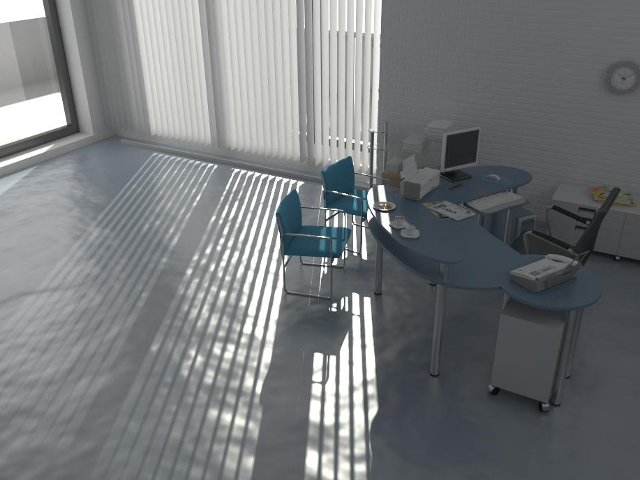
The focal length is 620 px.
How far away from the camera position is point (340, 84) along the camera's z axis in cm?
664

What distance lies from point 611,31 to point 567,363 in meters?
3.05

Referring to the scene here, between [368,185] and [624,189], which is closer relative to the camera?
[624,189]

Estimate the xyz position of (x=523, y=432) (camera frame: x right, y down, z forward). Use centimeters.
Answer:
(120, 113, 362)

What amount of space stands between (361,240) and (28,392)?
288 centimetres

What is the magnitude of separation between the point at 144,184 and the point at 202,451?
4283 millimetres

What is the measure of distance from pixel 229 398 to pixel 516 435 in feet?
5.74

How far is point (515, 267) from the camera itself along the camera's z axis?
151 inches

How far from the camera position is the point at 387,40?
6111mm

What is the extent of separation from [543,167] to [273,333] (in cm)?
313

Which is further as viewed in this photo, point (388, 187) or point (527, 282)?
point (388, 187)

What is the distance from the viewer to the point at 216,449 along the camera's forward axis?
355 cm

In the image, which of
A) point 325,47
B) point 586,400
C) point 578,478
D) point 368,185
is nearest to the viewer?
point 578,478

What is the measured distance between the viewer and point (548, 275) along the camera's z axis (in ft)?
11.8

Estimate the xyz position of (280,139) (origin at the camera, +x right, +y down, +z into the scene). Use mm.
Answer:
(-463, -1198, 7345)

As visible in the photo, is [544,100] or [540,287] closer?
[540,287]

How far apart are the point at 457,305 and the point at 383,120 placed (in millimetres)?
2467

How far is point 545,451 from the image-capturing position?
3.49m

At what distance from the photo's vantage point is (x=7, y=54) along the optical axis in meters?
7.53

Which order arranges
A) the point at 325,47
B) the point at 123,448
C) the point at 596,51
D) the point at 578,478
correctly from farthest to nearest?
the point at 325,47 > the point at 596,51 > the point at 123,448 > the point at 578,478

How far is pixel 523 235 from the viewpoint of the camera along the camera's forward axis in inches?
176

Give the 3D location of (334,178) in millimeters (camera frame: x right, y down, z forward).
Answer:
(135, -560, 5666)

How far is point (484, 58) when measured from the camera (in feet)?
18.8
